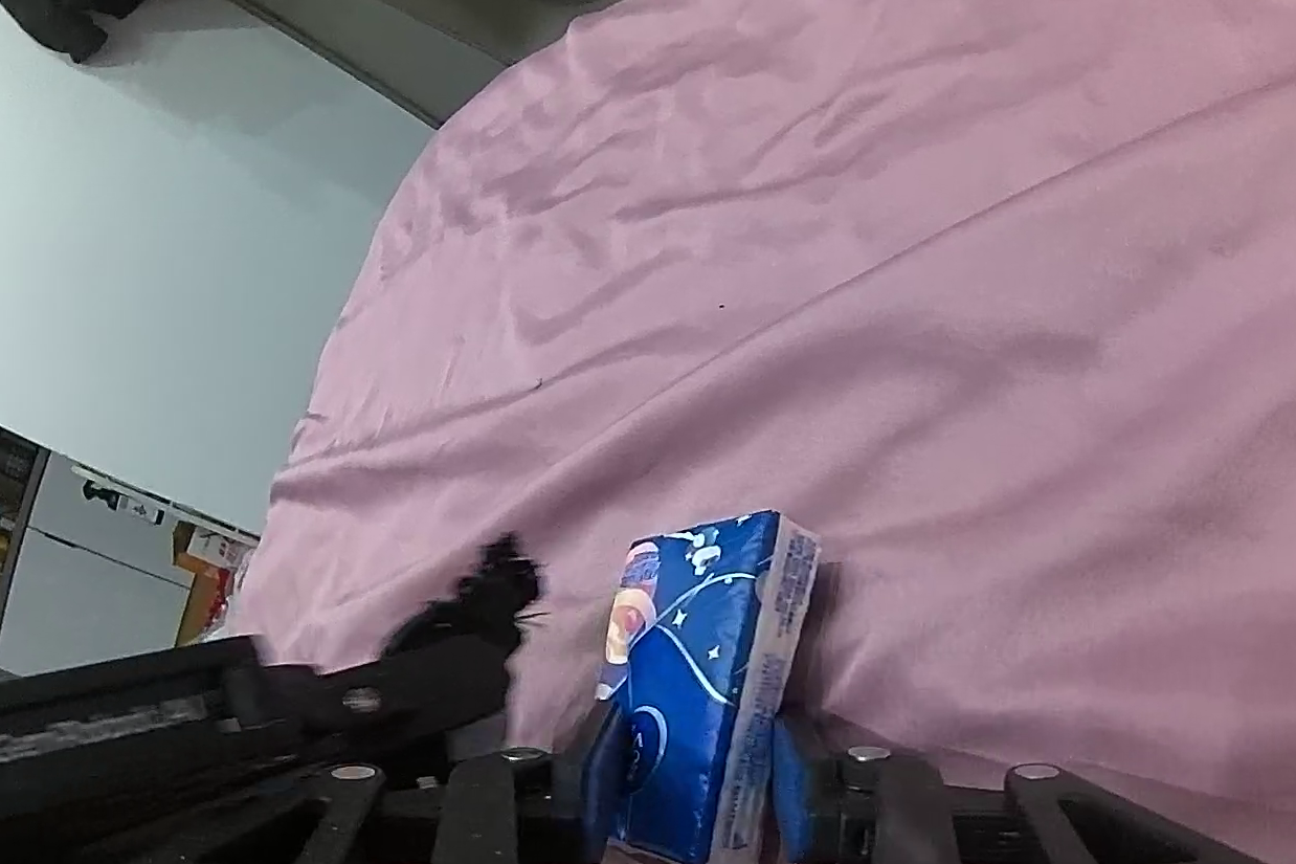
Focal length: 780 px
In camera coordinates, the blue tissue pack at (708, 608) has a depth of 13 centimeters.
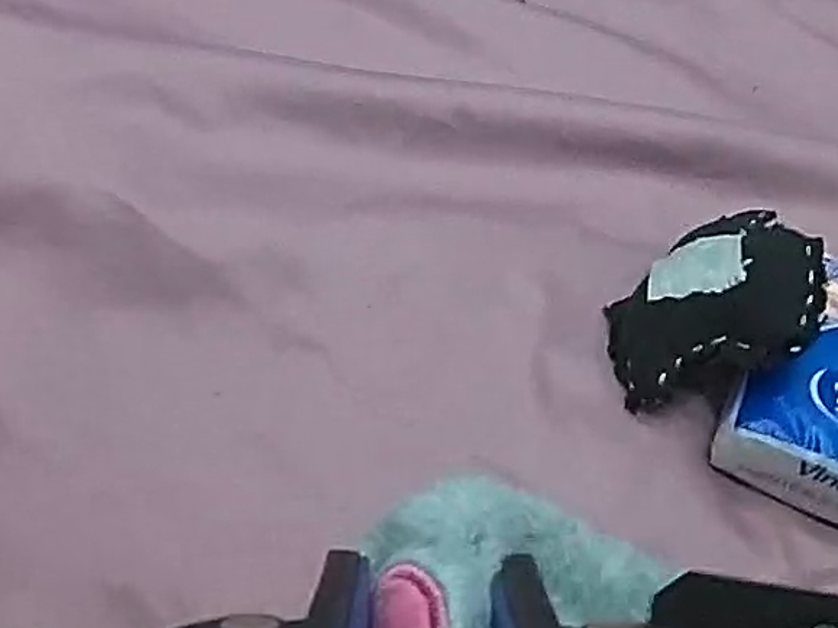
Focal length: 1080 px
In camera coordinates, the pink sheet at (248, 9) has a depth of 31 centimeters.
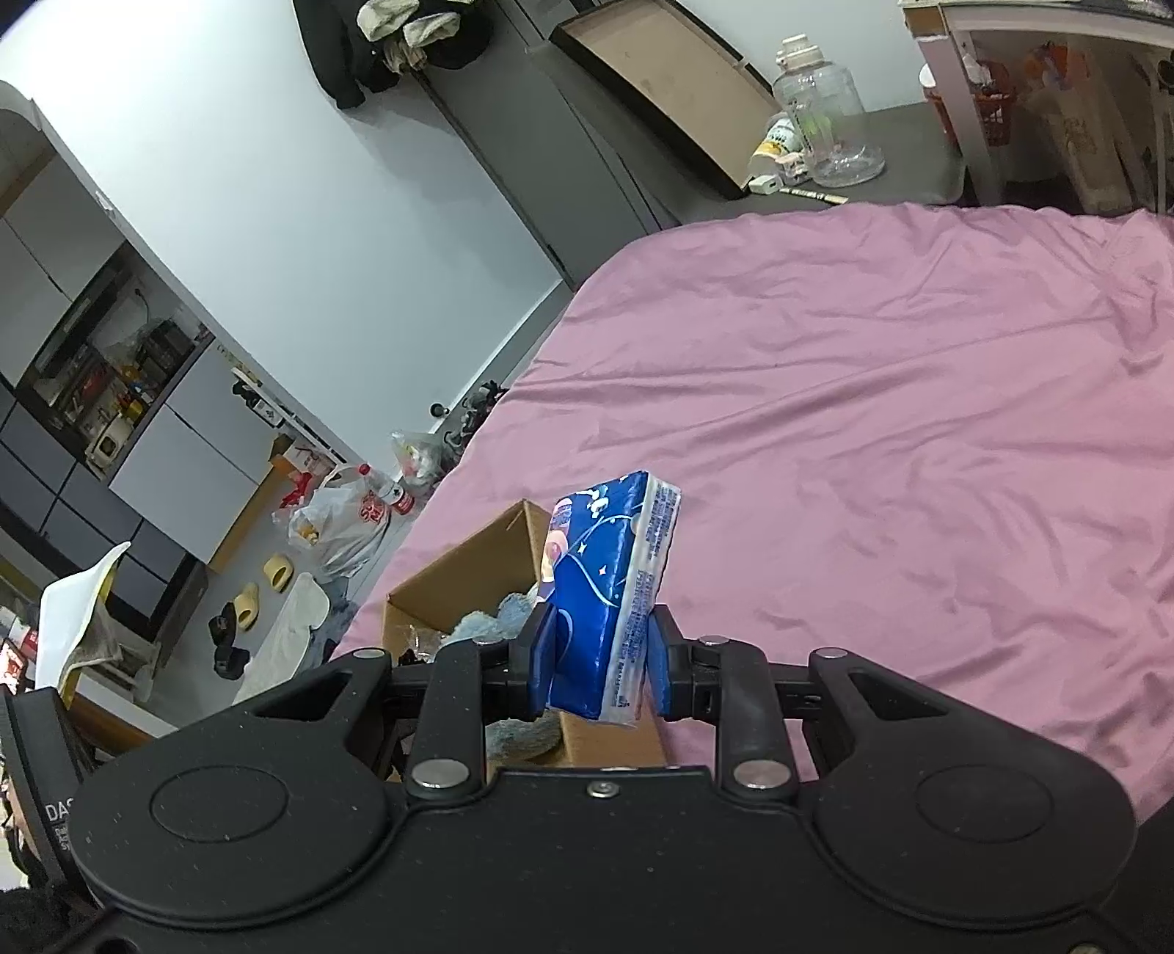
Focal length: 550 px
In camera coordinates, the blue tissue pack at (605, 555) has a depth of 13 centimeters.
